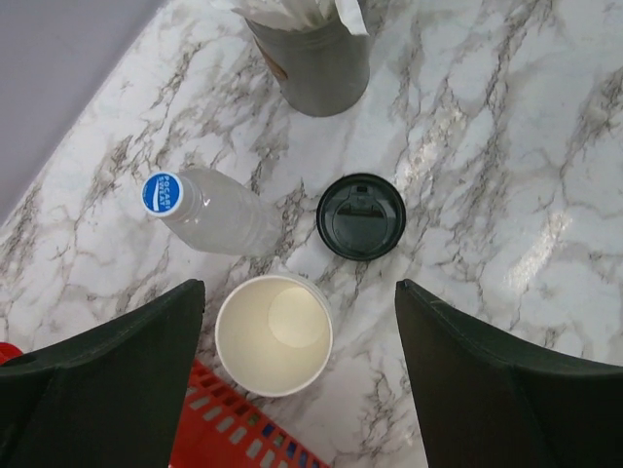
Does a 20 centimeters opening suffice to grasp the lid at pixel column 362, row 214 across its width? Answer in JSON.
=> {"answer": true}
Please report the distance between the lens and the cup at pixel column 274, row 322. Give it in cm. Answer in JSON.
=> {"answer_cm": 42.3}
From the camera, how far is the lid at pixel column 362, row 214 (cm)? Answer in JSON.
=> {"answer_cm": 41.0}
